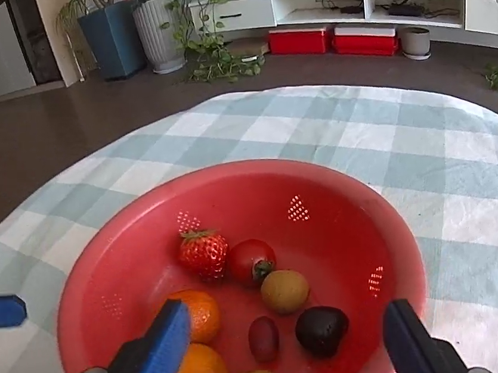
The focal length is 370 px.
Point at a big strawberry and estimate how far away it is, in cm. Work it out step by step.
Location: (202, 254)
Edge pixels: (179, 251), (226, 257)
Size in pixels = √((226 - 179)² + (257 - 251)²) = 47 px
True size ≈ 3.1 cm
Depth = focal length × true size / size in pixels = 370 × 3.1 / 47 = 24.4 cm
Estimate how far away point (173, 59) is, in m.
2.13
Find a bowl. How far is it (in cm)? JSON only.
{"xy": [328, 226], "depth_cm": 23.0}
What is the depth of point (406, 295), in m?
0.15
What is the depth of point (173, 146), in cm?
39.3
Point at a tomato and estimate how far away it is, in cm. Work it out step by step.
Location: (252, 259)
Edge pixels: (234, 279), (266, 243)
Size in pixels = √((266 - 234)² + (279 - 243)²) = 48 px
True size ≈ 3.0 cm
Depth = focal length × true size / size in pixels = 370 × 3.0 / 48 = 23.1 cm
